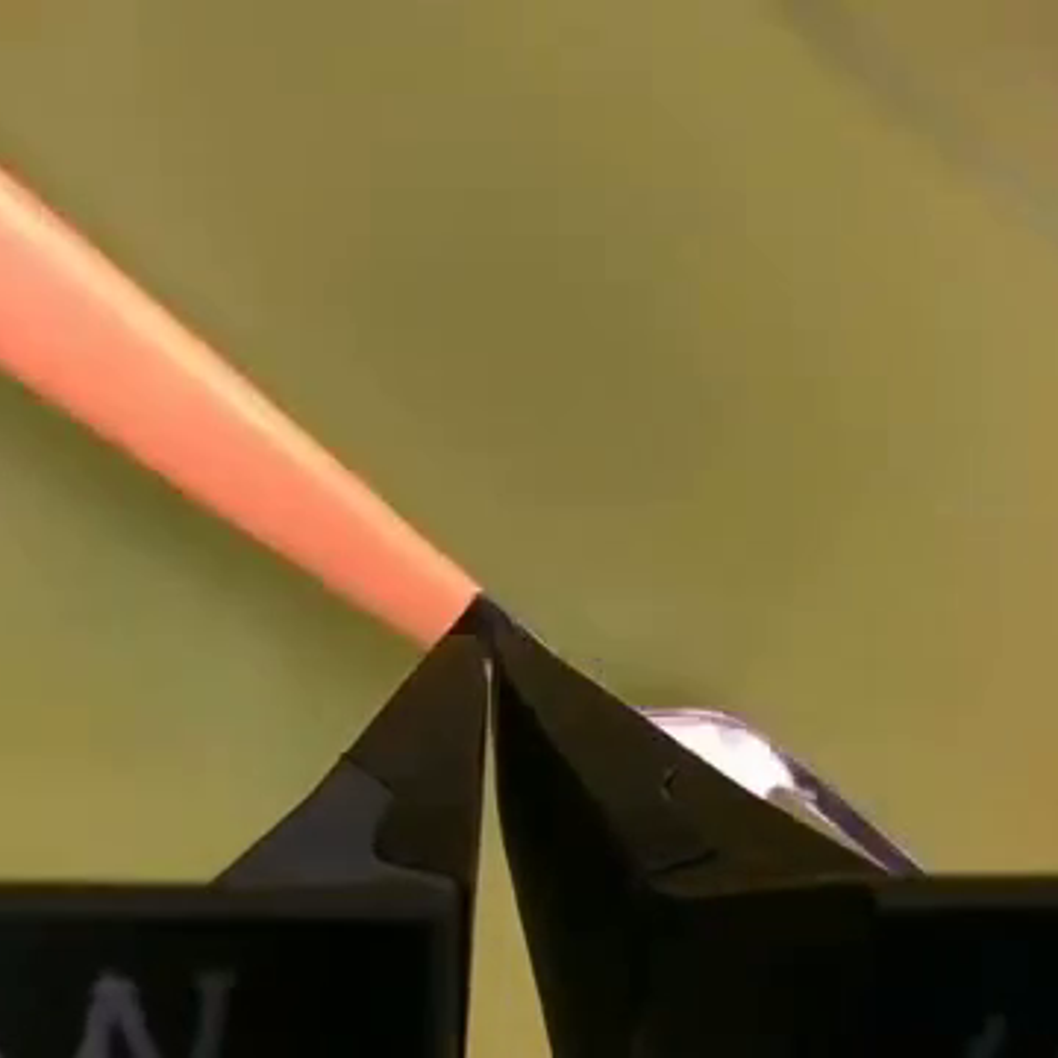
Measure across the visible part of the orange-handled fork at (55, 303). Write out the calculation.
True span ≈ 1.9 cm
Opposite edges: (7, 372), (95, 247)
Apparent span = √((95 − 7)² + (372 − 247)²) = 153 px
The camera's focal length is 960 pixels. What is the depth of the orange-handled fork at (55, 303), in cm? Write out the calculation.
Depth = focal length × true span / apparent span = 960 × 1.9 / 153 = 11.9 cm
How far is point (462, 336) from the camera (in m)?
0.12
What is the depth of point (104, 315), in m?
0.12
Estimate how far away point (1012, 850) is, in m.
0.13
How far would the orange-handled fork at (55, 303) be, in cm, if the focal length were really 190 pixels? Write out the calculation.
Depth = focal length × true span / apparent span = 190 × 1.9 / 153 = 2.4 cm
